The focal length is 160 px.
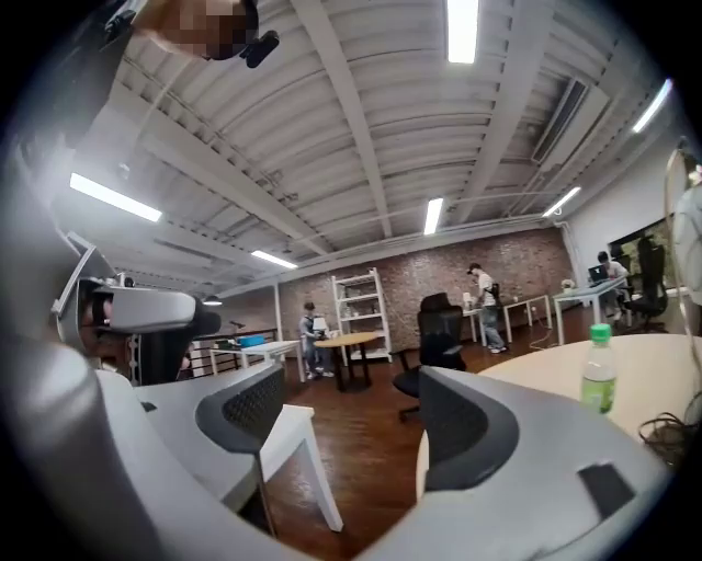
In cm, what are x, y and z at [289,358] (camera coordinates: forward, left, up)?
(452.7, 190.9, -224.7)

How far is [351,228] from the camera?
12.132 feet

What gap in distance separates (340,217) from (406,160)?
65.59 inches

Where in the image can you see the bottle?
(597, 370)

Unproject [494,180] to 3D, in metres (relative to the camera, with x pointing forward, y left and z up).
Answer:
(2.267, -2.698, 1.985)

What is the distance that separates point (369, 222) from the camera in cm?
354.4

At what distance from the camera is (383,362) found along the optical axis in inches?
130.87

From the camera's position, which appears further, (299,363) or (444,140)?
(299,363)

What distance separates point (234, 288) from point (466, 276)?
7.70 m

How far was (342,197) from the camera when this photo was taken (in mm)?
2645

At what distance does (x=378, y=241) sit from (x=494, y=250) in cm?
305.0

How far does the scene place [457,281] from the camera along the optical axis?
3.64m

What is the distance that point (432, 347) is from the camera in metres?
1.48

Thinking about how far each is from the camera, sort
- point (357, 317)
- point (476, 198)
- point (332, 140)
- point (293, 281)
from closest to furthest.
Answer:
point (332, 140), point (476, 198), point (357, 317), point (293, 281)

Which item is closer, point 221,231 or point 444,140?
point 444,140

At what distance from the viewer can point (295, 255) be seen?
4.60 meters

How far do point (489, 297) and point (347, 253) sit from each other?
10.890 feet

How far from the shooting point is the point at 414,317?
381.9 centimetres
